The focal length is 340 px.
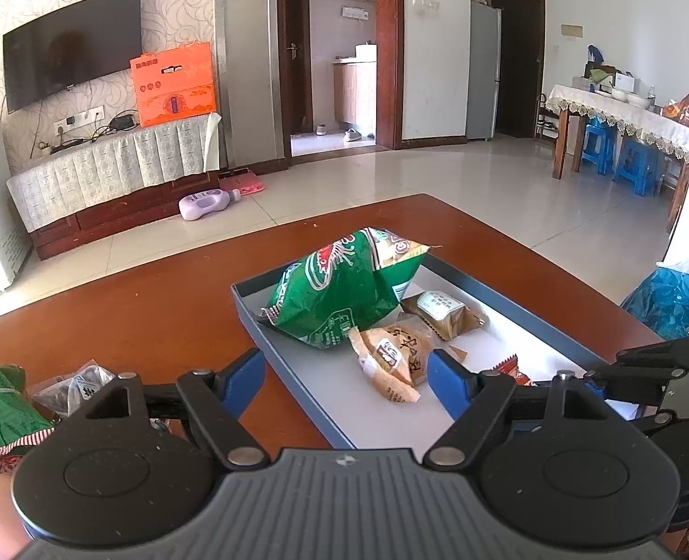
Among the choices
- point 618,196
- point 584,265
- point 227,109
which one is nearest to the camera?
point 584,265

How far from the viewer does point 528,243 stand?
1415mm

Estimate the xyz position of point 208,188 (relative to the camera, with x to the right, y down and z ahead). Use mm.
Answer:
(-741, -496, 1711)

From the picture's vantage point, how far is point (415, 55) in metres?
2.332

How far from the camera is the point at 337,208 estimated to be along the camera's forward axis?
170.0 cm

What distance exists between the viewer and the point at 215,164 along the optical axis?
1.626 metres

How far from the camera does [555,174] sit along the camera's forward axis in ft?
7.456

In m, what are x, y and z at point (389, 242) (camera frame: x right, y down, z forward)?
(0.032, -0.027, 0.240)

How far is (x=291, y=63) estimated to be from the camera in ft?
10.075

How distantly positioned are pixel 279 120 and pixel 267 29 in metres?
0.649

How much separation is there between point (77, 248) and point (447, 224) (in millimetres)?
1886

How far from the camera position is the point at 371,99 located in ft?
9.664

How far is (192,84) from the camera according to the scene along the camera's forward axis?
135.7cm

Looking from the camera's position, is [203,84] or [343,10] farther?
[343,10]

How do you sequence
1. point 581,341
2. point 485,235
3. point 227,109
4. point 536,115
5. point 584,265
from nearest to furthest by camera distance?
point 581,341 → point 485,235 → point 584,265 → point 227,109 → point 536,115

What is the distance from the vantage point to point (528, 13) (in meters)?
2.980

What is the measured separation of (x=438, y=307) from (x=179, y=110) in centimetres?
170.7

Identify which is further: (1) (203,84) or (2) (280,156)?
(2) (280,156)

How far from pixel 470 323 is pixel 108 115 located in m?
2.225

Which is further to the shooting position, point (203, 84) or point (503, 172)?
point (503, 172)

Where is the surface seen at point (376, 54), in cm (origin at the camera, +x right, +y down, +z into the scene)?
(26.5, -188.6, 240.6)

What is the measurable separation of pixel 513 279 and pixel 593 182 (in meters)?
2.962

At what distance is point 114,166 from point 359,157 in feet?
5.788
